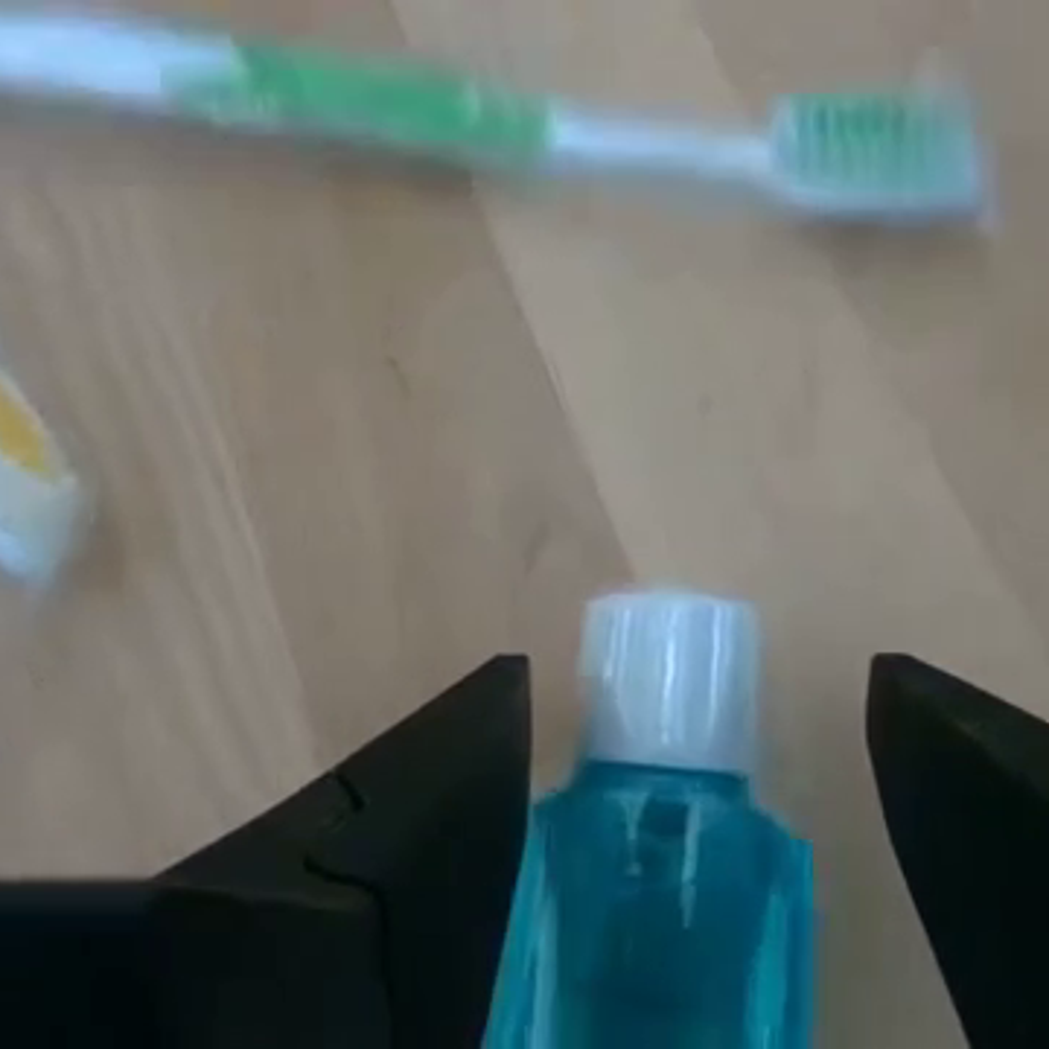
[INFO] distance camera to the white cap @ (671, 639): 10.8 centimeters.
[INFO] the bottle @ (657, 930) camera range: 9.5 centimeters.
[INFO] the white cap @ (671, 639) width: 2.0 centimeters.
